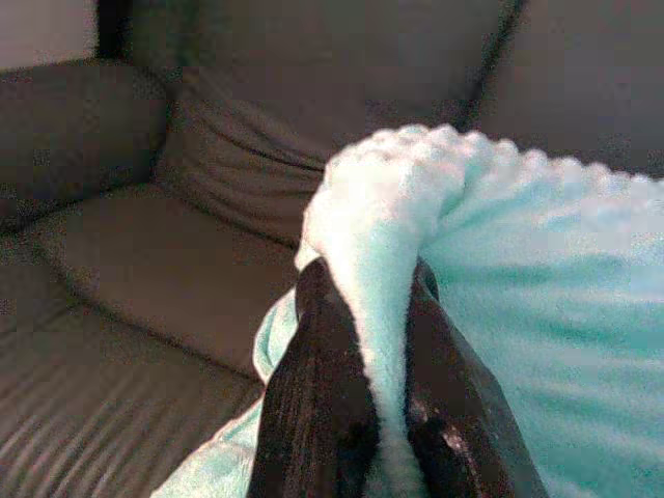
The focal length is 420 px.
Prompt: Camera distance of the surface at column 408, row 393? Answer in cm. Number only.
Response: 6.1

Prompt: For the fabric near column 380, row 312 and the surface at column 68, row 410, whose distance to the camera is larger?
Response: surface at column 68, row 410

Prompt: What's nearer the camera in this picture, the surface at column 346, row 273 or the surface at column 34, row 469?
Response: surface at column 346, row 273

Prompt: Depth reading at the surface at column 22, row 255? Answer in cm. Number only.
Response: 57.2

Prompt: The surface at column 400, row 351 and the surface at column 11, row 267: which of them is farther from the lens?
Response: surface at column 11, row 267

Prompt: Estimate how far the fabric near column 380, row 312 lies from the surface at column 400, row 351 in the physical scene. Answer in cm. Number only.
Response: 0.7

